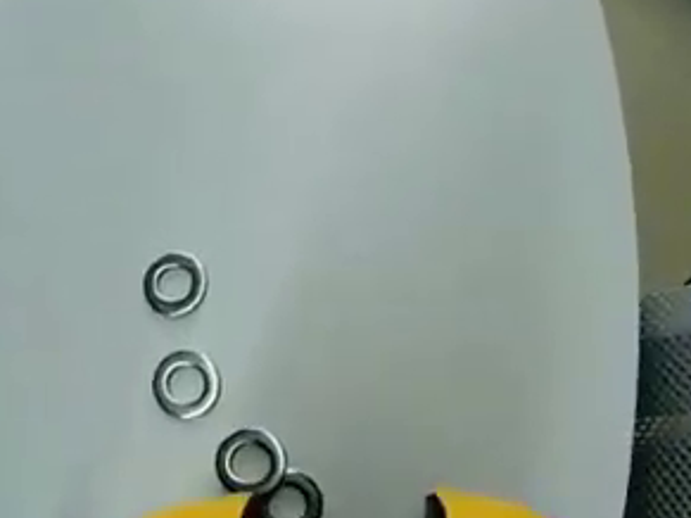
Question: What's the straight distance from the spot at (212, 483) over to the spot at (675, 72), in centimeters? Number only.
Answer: 180

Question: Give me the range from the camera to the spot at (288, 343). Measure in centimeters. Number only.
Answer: 14

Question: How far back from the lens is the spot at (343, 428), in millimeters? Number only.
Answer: 137

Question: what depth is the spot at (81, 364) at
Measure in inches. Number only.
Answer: 5

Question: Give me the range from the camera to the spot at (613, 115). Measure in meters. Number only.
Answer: 0.19

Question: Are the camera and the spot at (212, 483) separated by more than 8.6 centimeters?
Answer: Yes

